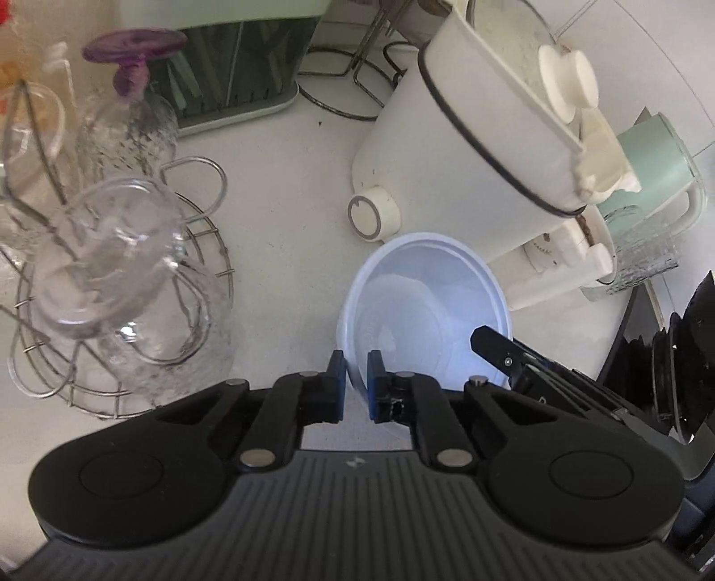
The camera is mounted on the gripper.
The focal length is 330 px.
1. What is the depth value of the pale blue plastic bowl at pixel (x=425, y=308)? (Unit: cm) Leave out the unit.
20.7
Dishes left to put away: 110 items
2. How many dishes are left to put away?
There are 110 items left to put away.
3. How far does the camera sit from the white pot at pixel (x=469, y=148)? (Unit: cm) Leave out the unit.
16.9
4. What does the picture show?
A black gripper reaches toward a pale blue bowl on a white counter, with a wire rack of glassware on the left and a large white container behind the bowl.
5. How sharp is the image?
Slightly soft and grainy
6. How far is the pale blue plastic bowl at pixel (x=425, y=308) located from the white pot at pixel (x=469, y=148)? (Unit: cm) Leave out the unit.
10.1
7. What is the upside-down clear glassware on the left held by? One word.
Rack
